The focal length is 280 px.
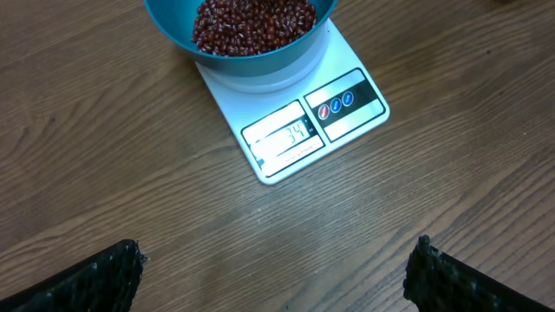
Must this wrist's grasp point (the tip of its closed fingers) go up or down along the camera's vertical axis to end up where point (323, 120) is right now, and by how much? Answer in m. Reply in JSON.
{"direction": "up", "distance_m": 0.070}

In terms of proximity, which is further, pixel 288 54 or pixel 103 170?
pixel 103 170

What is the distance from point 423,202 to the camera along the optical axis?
27.8cm

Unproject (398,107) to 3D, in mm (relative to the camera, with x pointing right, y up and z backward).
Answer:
(130, 53, -303)

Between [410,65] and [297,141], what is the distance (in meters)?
0.160

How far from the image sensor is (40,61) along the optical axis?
13.20 inches

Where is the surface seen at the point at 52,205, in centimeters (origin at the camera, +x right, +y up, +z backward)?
(-23.6, -5.1, -29.1)

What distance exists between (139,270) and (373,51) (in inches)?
12.48

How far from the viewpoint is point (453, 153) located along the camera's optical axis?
0.947ft

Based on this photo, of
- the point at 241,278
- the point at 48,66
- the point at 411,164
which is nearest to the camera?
the point at 241,278

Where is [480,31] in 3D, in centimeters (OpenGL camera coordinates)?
(23.4, 14.5, -32.2)

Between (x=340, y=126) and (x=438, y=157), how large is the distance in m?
0.107

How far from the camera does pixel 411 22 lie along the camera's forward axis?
328 millimetres

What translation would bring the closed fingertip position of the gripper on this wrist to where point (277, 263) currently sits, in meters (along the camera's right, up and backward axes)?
(0.000, -0.068, -0.174)

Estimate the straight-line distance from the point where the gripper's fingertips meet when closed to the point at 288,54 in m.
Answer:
0.175

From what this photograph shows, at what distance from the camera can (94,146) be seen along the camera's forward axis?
1.003ft

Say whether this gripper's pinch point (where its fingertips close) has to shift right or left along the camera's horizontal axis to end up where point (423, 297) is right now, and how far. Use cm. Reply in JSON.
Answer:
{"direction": "right", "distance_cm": 4.6}

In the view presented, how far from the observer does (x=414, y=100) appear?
0.999 ft

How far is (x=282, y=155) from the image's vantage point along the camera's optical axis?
27.8cm

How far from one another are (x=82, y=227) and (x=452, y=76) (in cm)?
42.5

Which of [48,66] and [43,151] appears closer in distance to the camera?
[43,151]

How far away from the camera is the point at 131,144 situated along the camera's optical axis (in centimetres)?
30.5

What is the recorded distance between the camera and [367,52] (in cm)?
32.1

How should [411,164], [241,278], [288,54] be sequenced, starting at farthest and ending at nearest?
[411,164] → [241,278] → [288,54]

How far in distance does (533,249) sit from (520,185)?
61 mm

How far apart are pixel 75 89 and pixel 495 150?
1.533 feet

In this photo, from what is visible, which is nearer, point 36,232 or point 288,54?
point 288,54
